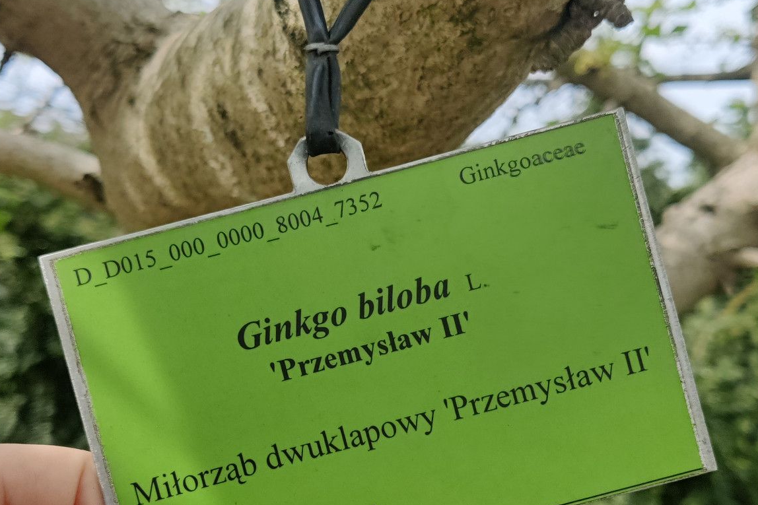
[request] If I'm looking through this camera, how far away is the metal label frame? Roughly is fine.
[reply] Measured from the camera, the metal label frame is 16cm away.
[request] Next, the distance between the green plant label near x=379, y=360 and the metal label frame near x=356, y=177. Roughly is fine.
[reply] The distance separating the green plant label near x=379, y=360 and the metal label frame near x=356, y=177 is roughly 3cm.
